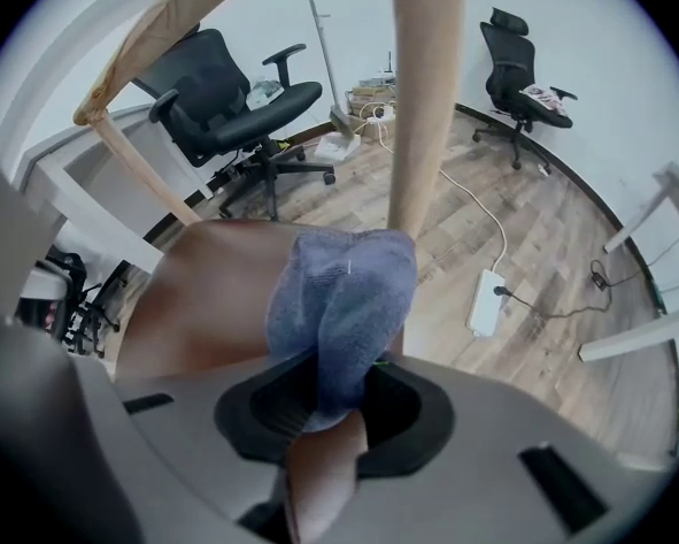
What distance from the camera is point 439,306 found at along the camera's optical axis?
1.686 feet

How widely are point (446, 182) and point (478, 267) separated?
19.44 inches

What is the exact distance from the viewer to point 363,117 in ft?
3.106

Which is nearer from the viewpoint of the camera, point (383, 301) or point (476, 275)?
point (383, 301)

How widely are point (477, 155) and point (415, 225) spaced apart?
4.382 ft

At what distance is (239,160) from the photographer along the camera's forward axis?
991 mm

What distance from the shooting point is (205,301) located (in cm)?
16.3

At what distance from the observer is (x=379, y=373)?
77mm

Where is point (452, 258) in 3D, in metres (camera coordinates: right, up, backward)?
(0.418, 0.049, -0.575)

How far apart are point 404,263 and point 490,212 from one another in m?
0.898

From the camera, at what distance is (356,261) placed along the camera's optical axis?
0.320ft

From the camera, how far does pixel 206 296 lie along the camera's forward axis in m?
0.166

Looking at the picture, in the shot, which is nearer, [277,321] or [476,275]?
[277,321]

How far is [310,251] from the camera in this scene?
0.108m

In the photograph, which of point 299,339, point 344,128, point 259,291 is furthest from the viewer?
point 344,128

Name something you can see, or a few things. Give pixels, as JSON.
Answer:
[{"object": "back post", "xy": [424, 97]}]

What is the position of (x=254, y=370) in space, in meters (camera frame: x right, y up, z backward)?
(-0.039, -0.046, -0.070)

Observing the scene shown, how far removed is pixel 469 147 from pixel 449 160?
315mm
